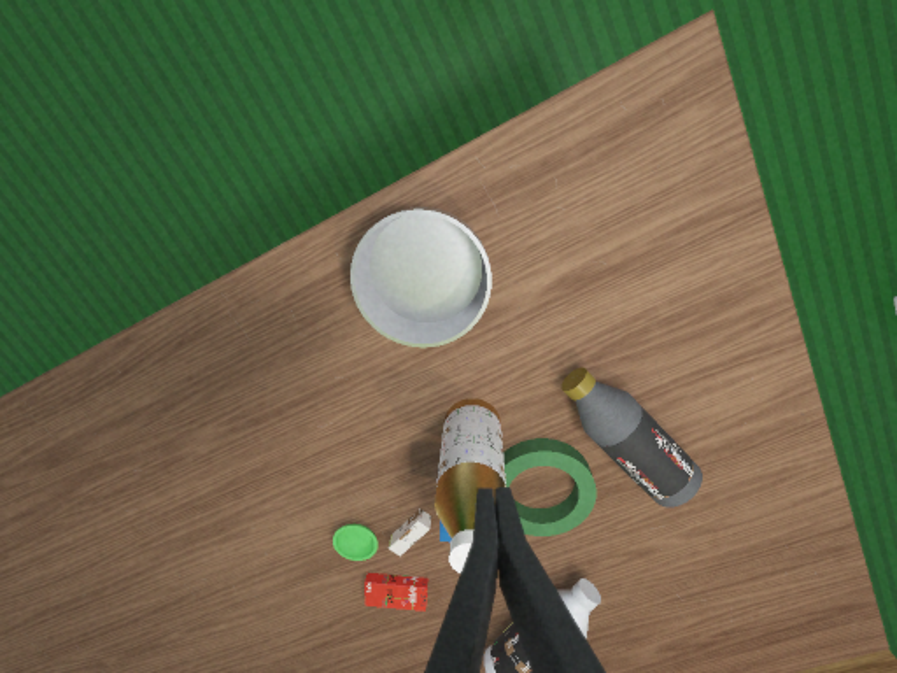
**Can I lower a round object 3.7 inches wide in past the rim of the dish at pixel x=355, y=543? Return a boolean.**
false

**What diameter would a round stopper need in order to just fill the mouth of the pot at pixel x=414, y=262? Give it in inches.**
~4.5 inches

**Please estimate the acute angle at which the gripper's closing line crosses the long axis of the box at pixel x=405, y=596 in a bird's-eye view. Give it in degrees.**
~4°

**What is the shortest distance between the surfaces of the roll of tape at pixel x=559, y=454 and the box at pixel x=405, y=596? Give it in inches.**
~5.6 inches

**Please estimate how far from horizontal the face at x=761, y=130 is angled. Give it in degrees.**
~0°

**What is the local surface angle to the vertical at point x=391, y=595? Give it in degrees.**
~89°

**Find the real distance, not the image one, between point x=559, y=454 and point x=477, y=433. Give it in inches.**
~4.2 inches

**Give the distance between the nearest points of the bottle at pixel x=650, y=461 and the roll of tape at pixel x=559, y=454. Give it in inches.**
~1.1 inches

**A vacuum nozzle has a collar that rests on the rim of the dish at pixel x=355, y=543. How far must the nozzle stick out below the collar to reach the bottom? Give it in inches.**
~0.4 inches

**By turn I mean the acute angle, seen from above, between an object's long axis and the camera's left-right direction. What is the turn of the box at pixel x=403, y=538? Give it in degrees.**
~50°

